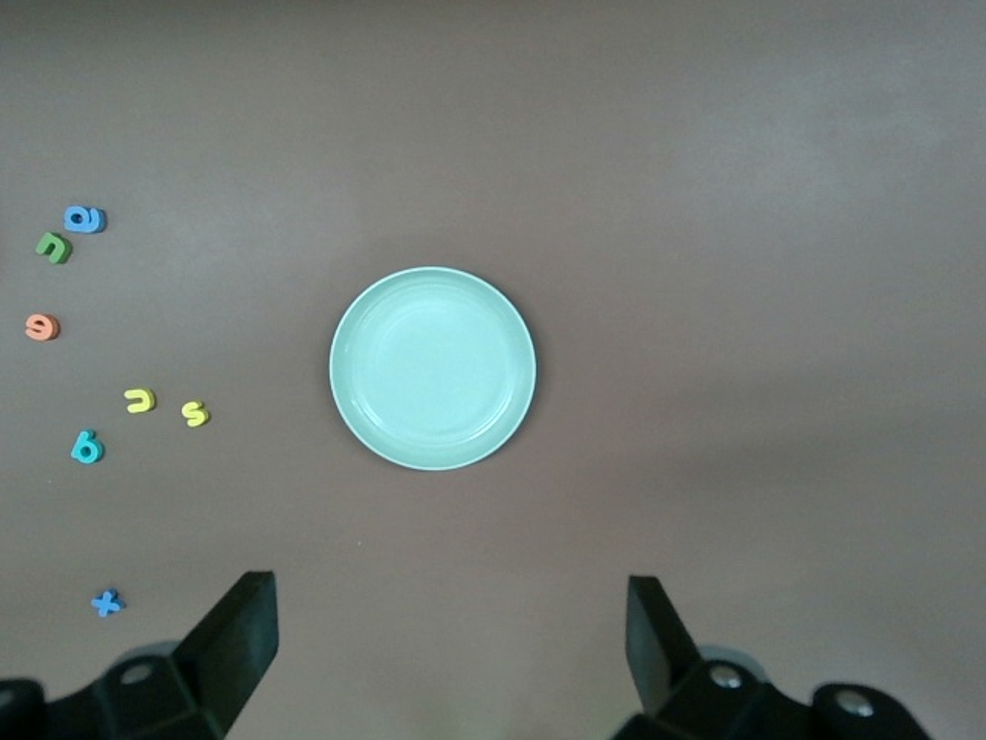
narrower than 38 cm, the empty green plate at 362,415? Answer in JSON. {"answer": true}
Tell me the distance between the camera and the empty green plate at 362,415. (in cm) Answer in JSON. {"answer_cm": 59.5}
